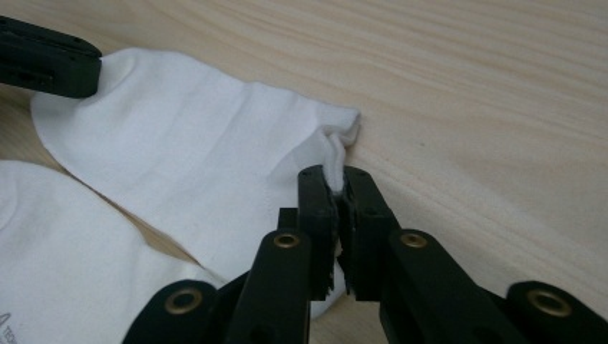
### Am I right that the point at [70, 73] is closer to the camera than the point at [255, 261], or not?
No.

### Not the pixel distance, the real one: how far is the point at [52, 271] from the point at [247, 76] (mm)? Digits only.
122

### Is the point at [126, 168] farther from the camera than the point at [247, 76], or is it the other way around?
point at [247, 76]

